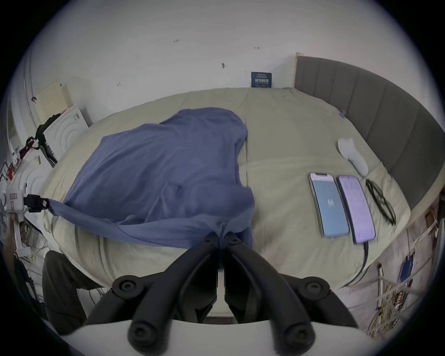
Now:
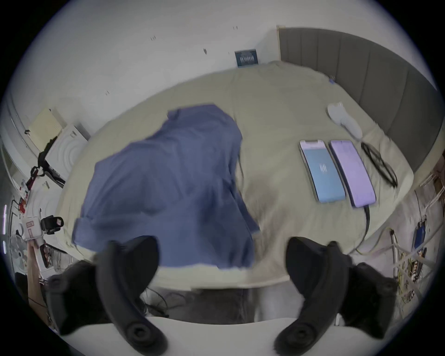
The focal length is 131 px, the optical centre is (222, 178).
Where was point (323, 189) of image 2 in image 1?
[329, 223]
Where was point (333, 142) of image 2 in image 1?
[341, 178]
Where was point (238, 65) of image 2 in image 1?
[252, 86]
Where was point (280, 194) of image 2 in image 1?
[287, 225]
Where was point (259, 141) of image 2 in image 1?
[269, 165]
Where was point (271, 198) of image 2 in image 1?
[278, 228]
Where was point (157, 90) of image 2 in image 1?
[168, 93]
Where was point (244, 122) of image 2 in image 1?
[255, 142]
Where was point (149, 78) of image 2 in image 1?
[163, 79]
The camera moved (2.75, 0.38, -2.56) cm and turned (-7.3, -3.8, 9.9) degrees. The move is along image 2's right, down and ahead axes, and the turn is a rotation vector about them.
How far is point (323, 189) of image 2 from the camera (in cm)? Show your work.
Match in image 1: (329, 223)
Lens distortion: too large to triangulate
Depth by eye ≈ 19.6 cm
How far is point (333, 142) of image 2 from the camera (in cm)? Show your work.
Match in image 1: (341, 178)
Lens distortion: too large to triangulate
Depth by eye ≈ 23.6 cm
